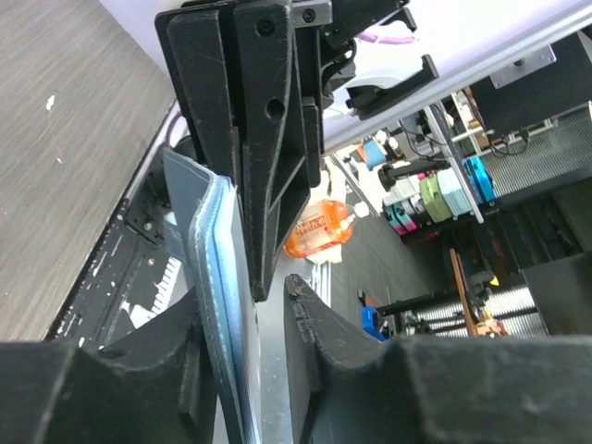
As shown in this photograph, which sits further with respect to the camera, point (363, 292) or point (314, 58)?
point (363, 292)

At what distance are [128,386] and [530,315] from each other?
4.325 meters

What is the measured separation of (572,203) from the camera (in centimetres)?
435.5

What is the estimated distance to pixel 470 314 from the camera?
2.865 m

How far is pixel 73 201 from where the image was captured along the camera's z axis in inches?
19.62

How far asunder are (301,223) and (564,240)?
438.4cm

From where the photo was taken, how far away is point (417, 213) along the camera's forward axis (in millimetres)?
4918

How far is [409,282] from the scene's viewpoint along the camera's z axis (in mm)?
4886

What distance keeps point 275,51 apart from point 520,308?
427.5 cm

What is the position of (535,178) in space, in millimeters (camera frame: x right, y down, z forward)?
(2584, -467, 4585)

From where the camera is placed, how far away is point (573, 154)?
444.0 centimetres

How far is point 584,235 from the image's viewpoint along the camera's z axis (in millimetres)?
4163

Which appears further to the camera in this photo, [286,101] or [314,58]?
[314,58]

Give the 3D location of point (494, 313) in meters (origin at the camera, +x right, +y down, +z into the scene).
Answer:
(1.842, 0.854, 3.903)

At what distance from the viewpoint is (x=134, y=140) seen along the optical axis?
639 millimetres

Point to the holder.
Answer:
[215, 241]

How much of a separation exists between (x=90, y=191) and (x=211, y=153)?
43.6 cm

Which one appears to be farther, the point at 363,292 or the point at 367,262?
the point at 367,262
